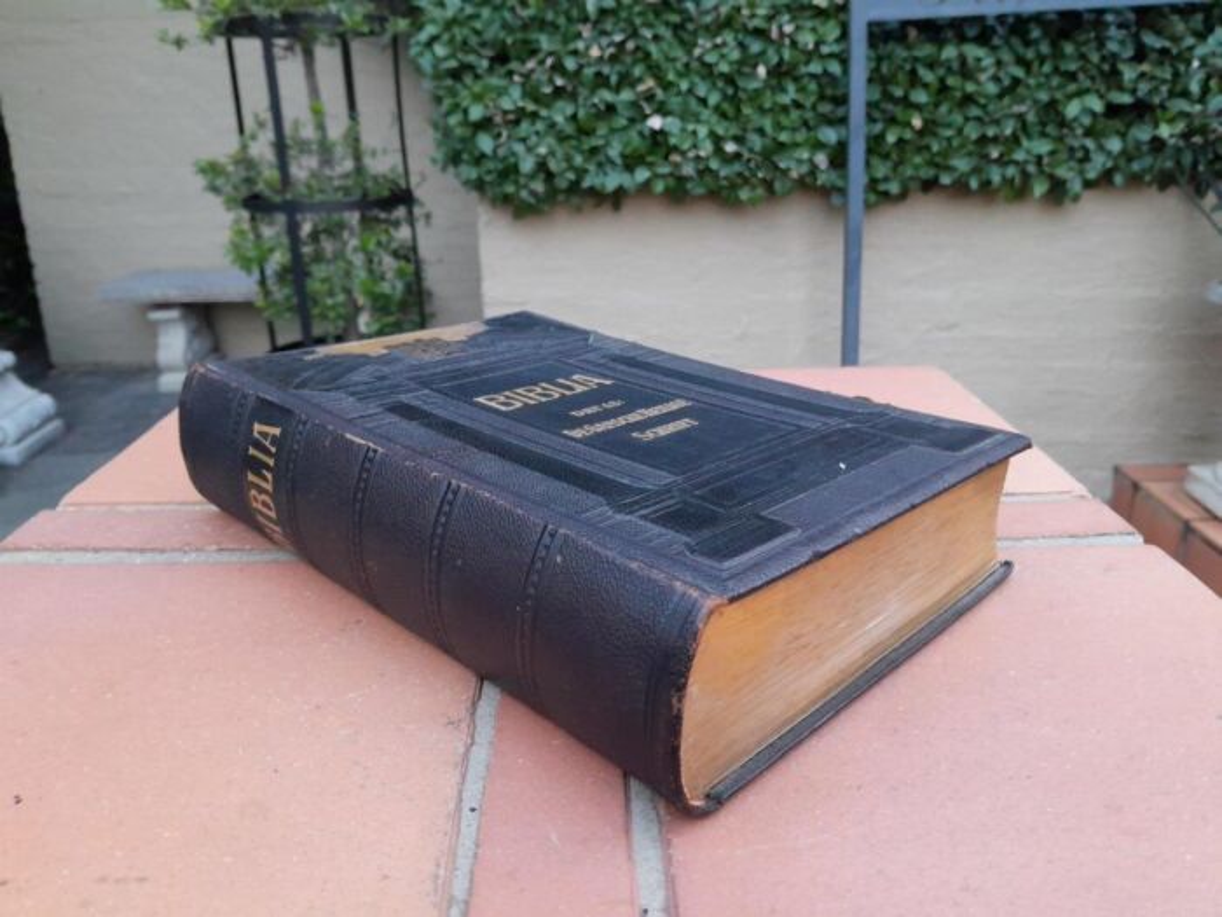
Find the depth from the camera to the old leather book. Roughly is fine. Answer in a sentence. The depth at the old leather book is 48 centimeters.
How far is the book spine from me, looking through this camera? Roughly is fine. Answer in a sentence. The z-distance from the camera to the book spine is 50 centimeters.
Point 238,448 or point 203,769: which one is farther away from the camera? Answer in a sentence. Between point 238,448 and point 203,769, the one lying at greater depth is point 238,448.
